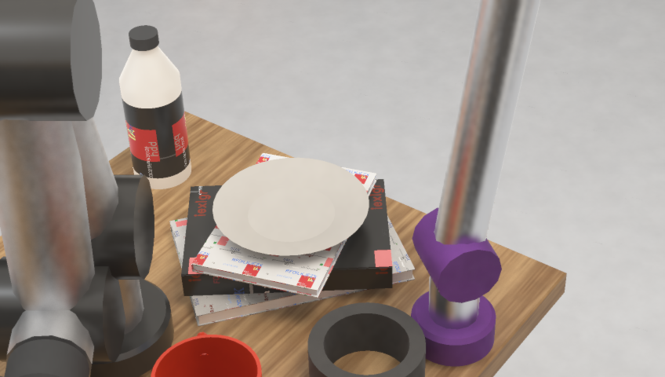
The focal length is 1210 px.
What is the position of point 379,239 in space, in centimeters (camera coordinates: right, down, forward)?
(4.6, 5.0, 118.6)

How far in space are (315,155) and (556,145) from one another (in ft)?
1.624

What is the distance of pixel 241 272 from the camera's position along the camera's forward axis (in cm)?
113.8

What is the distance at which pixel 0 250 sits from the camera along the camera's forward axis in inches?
49.34

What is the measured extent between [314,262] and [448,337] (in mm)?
149

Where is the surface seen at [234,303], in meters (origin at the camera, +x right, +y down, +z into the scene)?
(-0.094, 0.110, 1.159)

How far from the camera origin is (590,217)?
229.5cm

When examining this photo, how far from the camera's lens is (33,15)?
81.7 centimetres

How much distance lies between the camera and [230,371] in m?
1.003

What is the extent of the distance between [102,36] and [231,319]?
1.843m

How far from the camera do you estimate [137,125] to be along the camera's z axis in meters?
1.279

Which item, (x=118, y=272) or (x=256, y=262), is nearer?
(x=118, y=272)

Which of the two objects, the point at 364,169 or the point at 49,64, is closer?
the point at 49,64

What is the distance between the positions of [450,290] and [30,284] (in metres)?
0.354

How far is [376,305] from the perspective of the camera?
1102 mm

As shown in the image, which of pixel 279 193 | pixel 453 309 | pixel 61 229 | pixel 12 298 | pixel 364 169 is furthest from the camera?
pixel 364 169

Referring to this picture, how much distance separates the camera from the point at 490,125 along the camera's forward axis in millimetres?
964

